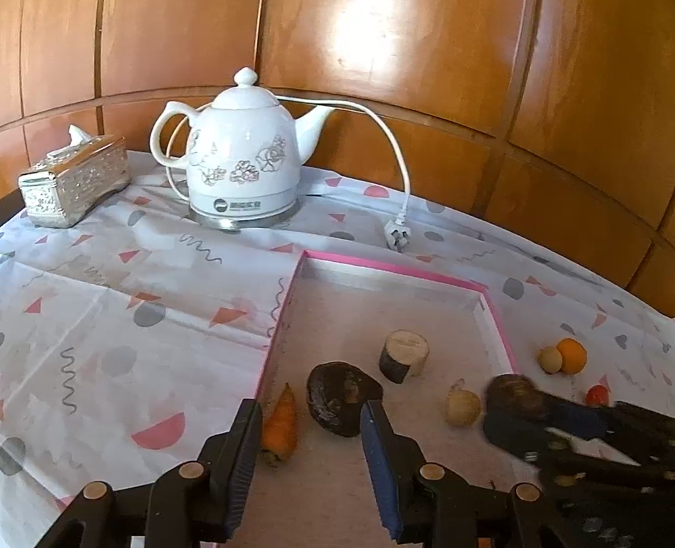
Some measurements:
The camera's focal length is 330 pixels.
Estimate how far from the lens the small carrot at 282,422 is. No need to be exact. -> ~0.17 m
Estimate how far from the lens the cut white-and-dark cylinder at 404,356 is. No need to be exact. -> ~0.22 m
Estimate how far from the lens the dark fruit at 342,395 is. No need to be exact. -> ~0.18 m
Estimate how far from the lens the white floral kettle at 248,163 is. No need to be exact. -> ~0.34 m
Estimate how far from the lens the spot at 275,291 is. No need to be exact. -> ~0.29 m
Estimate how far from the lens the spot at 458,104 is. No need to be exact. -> ~0.41 m
